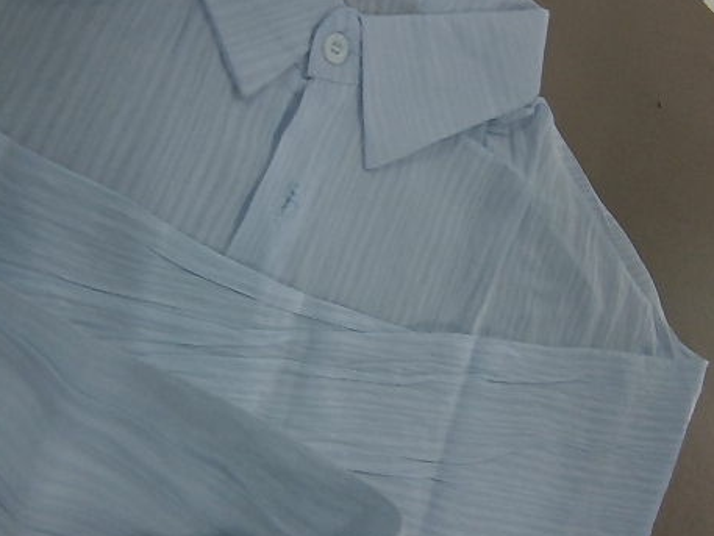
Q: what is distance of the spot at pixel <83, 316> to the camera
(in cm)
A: 24.5cm.
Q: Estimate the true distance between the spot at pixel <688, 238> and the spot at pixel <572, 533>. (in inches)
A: 7.4in.
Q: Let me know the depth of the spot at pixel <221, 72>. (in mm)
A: 273mm.
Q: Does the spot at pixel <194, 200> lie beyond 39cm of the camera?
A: No.
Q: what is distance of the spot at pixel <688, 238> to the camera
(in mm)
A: 444mm.
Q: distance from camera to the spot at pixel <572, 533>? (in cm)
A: 38.1cm.
